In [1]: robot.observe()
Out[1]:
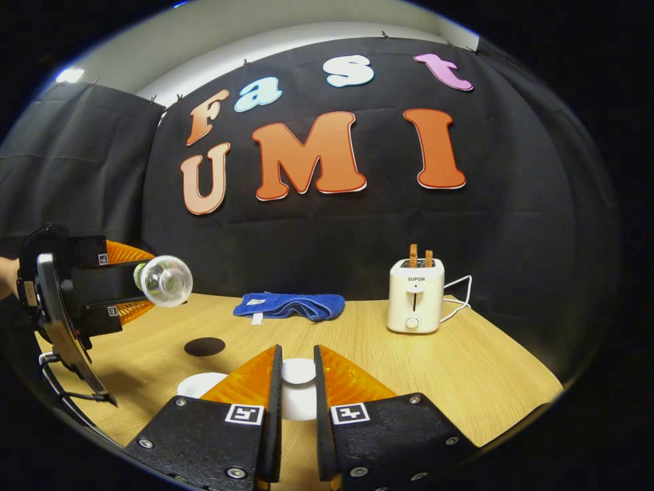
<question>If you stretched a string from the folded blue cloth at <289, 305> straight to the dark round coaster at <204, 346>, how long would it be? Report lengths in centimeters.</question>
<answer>~26.5 cm</answer>
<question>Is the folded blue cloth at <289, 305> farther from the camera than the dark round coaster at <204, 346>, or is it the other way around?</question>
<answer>The folded blue cloth</answer>
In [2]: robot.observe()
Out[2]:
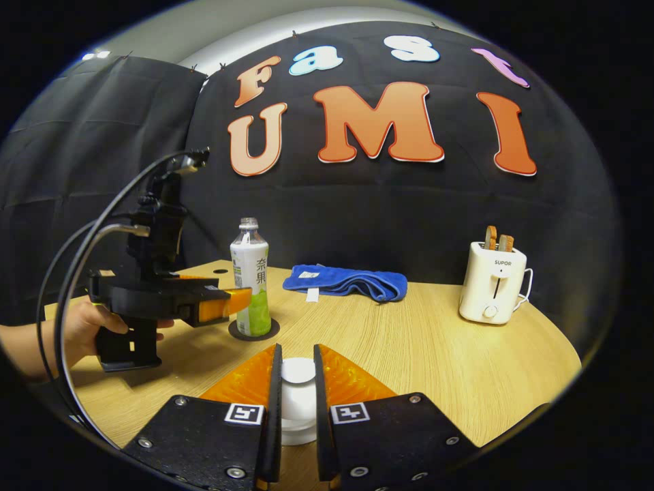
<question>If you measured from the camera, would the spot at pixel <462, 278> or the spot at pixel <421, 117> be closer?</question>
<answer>The spot at pixel <421, 117></answer>
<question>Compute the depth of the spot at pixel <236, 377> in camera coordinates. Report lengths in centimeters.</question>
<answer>~9.4 cm</answer>
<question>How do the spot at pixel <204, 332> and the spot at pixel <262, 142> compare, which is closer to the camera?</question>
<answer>The spot at pixel <204, 332></answer>
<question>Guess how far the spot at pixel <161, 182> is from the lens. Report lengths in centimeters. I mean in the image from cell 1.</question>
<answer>~79.4 cm</answer>
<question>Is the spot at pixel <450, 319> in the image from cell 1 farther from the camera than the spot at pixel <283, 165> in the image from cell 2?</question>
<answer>No</answer>
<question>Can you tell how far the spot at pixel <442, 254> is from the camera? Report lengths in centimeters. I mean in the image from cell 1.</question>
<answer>~54.1 cm</answer>
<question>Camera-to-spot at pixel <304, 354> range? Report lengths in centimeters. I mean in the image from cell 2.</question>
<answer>~27.7 cm</answer>
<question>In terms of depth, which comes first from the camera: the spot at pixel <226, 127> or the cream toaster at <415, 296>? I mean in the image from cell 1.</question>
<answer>The cream toaster at <415, 296></answer>
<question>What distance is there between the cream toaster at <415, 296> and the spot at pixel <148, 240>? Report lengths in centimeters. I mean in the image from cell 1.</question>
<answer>~117.8 cm</answer>
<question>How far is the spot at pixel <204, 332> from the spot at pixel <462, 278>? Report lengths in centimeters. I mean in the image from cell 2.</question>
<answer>~64.0 cm</answer>
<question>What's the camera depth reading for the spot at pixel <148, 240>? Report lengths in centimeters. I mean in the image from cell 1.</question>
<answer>~83.7 cm</answer>
